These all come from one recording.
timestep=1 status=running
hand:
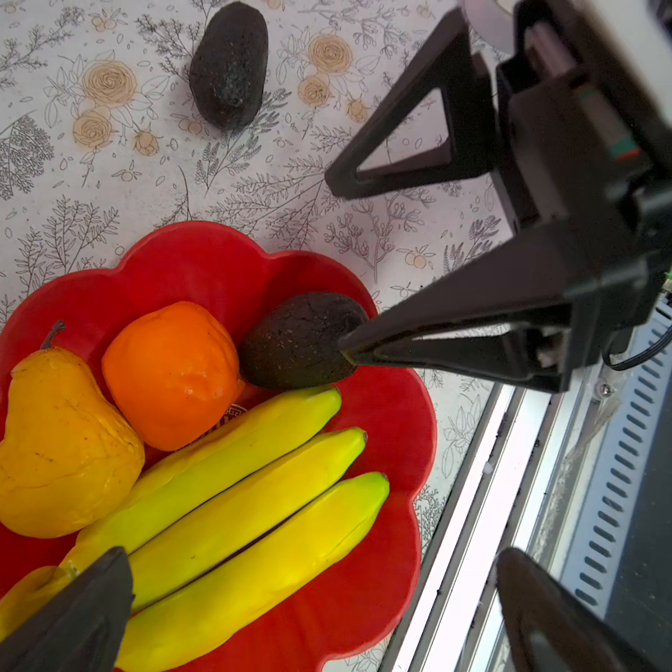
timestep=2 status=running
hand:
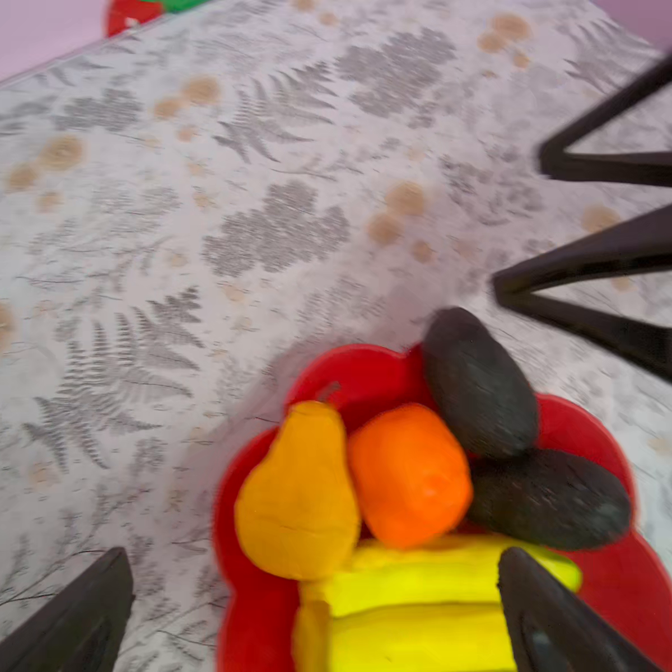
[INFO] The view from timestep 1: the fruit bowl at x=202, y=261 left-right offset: Left by 0.07 m
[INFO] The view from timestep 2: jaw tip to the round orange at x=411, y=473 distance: 0.13 m
